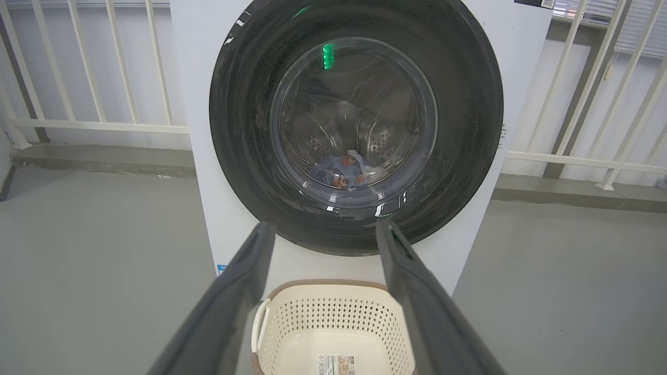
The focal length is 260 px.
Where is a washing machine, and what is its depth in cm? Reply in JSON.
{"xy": [355, 95], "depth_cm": 47.2}
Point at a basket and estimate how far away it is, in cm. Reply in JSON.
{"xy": [330, 322], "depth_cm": 58.3}
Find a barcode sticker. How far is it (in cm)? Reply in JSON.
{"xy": [336, 361], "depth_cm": 52.7}
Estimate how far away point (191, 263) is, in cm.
75.3
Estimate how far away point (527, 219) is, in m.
1.14
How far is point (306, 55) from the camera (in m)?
0.41
